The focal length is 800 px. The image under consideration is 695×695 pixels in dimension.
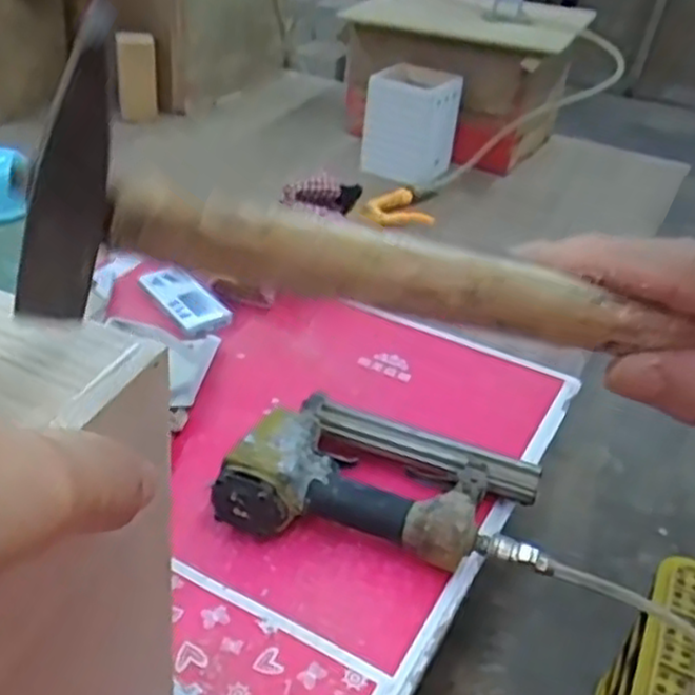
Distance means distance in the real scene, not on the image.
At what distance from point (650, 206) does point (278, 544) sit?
47.70 inches

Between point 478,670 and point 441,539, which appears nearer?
point 441,539

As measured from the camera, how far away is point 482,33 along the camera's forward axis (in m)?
1.349

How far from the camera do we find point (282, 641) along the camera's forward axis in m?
0.546

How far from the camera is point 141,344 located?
22.3 cm

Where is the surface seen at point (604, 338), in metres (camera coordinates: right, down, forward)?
(0.077, -0.003, 0.243)

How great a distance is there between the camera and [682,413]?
0.252 meters

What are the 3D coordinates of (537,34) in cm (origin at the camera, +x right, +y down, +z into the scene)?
(30.9, -51.0, 131.3)

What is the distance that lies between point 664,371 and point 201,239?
14.9 centimetres

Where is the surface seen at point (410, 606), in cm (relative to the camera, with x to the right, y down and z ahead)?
(4.5, 18.6, 57.7)

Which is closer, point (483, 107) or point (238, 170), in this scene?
point (483, 107)

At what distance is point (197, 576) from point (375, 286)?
43.4 cm

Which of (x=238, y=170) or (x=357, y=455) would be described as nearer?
(x=357, y=455)

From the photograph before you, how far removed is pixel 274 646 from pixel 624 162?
121.1 cm

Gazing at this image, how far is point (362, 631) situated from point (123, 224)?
43.9cm

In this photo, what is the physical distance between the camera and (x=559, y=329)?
237 millimetres

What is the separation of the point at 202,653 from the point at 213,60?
1147 millimetres

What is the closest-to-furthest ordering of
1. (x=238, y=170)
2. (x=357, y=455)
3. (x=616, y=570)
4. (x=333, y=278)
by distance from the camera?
(x=333, y=278)
(x=357, y=455)
(x=238, y=170)
(x=616, y=570)

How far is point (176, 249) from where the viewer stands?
192 millimetres

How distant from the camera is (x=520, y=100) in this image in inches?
48.92

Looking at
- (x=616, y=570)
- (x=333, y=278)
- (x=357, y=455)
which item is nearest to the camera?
(x=333, y=278)

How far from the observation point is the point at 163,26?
1385 mm

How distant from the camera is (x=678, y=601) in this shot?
1.105m
